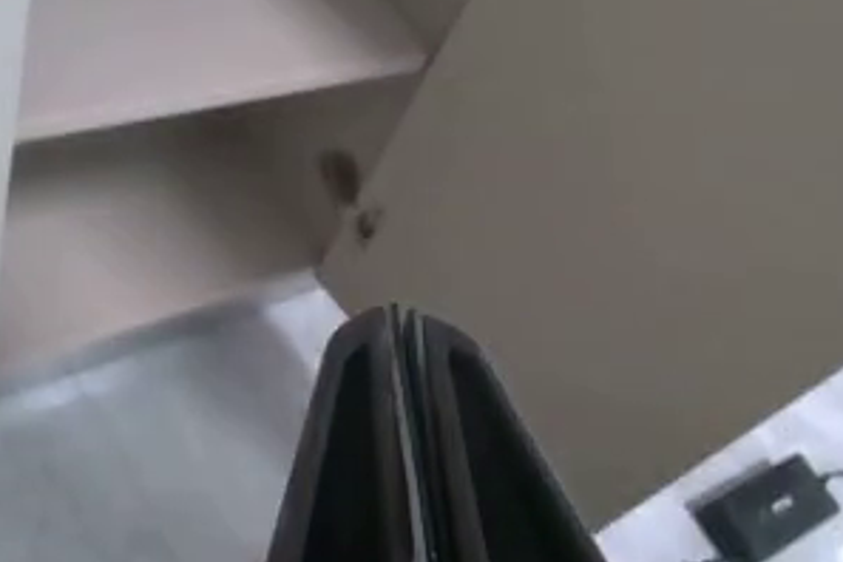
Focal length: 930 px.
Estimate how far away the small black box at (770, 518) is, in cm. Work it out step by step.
True size ≈ 10.5 cm
Edge pixels: (747, 474), (785, 547)
Apparent size = sqrt((785 - 747)^2 + (547 - 474)^2) = 82 px
Depth = focal length * true size / apparent size = 930 * 10.5 / 82 = 119.1 cm
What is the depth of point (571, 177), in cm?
72.1
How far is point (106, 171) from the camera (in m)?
0.928
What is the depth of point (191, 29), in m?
0.687
